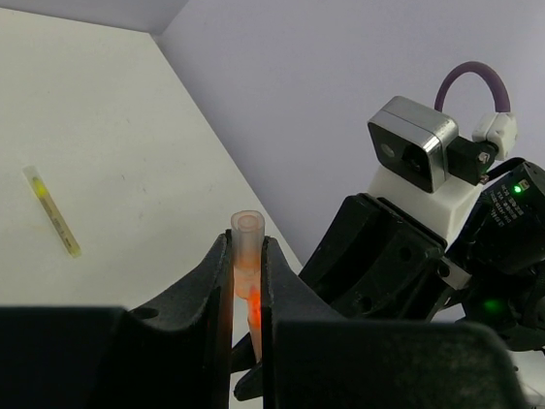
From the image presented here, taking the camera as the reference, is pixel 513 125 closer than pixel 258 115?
Yes

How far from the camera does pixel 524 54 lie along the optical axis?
591 millimetres

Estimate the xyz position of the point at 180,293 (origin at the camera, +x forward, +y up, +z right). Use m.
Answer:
(0.089, -0.021, -0.021)

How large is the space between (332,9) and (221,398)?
28.29 inches

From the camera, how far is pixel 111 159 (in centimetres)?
54.6

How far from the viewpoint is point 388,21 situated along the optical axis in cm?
65.2

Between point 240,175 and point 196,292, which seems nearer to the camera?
point 196,292

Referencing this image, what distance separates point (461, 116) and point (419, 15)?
0.607 ft

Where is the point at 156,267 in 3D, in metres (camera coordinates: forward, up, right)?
(0.514, -0.086, -0.158)

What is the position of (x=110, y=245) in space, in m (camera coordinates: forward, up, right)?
(0.475, -0.052, -0.205)

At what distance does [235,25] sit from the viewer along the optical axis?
2.506 feet

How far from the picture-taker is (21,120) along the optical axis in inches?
18.30

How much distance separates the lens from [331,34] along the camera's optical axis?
69.6cm

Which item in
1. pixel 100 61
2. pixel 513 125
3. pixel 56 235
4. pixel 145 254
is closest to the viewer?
pixel 513 125

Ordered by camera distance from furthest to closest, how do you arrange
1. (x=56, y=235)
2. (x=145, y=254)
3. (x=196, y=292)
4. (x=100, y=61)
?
(x=100, y=61)
(x=145, y=254)
(x=56, y=235)
(x=196, y=292)

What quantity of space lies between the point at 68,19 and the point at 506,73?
2.385 ft

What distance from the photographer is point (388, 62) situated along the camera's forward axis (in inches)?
26.38

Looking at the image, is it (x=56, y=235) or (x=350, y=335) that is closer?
(x=350, y=335)

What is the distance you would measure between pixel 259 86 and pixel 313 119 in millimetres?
135

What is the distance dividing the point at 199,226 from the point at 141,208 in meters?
0.107

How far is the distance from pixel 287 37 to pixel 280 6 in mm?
58

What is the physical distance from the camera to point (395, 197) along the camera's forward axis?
0.224 m

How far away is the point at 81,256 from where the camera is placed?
44.0cm
